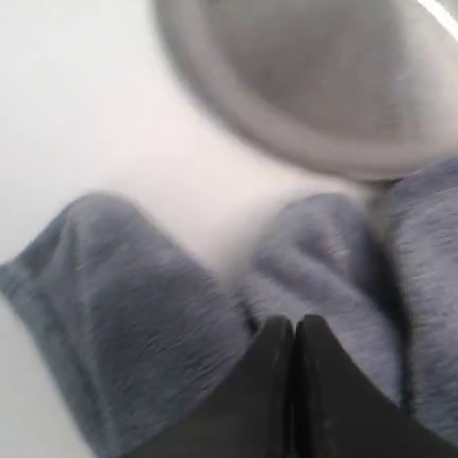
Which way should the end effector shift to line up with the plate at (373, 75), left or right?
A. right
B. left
A. right
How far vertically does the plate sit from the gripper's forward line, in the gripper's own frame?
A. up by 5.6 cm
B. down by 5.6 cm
A. up by 5.6 cm
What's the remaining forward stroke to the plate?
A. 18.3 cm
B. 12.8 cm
A. 18.3 cm
